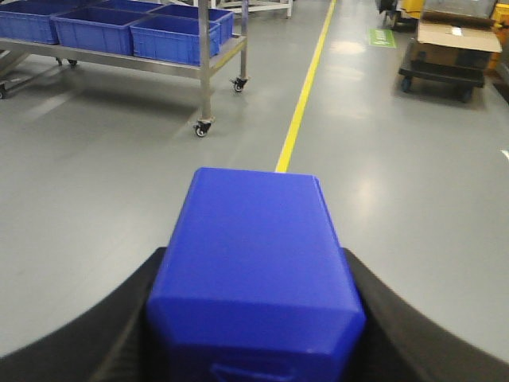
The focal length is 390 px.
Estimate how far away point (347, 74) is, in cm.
324.4
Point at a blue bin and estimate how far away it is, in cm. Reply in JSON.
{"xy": [252, 230], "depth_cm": 11.2}
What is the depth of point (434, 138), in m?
2.38
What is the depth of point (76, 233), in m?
1.56
